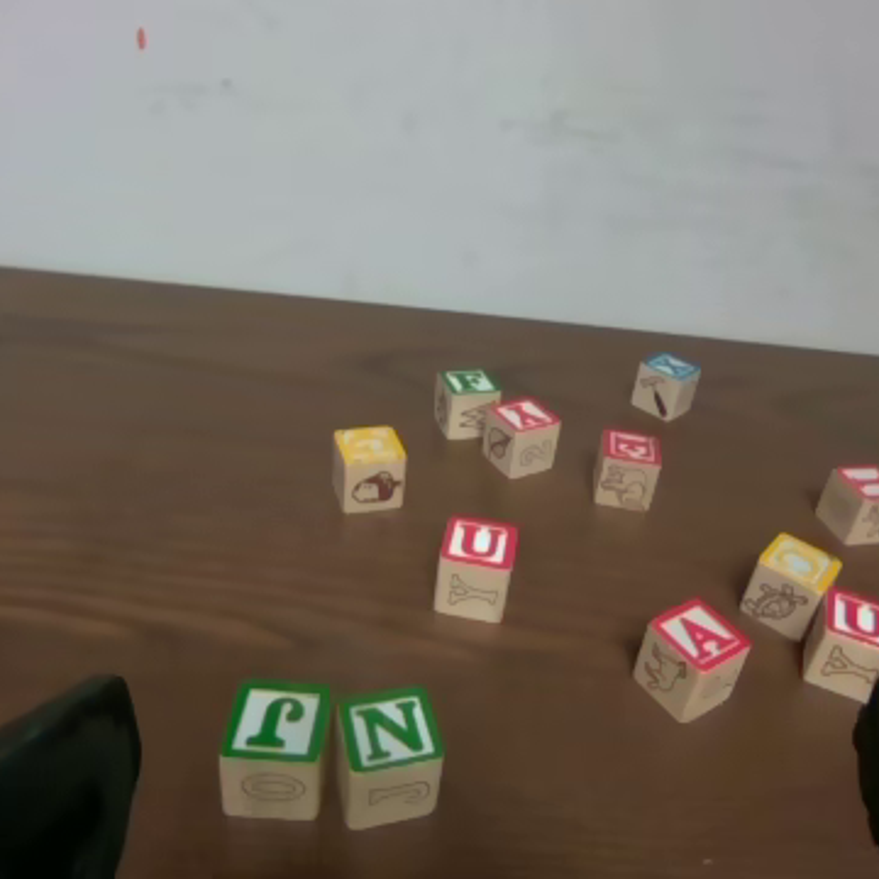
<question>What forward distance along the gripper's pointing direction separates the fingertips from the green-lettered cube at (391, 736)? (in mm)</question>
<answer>Something like 112 millimeters.</answer>
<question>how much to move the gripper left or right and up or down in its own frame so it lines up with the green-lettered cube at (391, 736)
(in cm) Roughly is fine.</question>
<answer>Shift 3 centimeters to the left and 12 centimeters down.</answer>
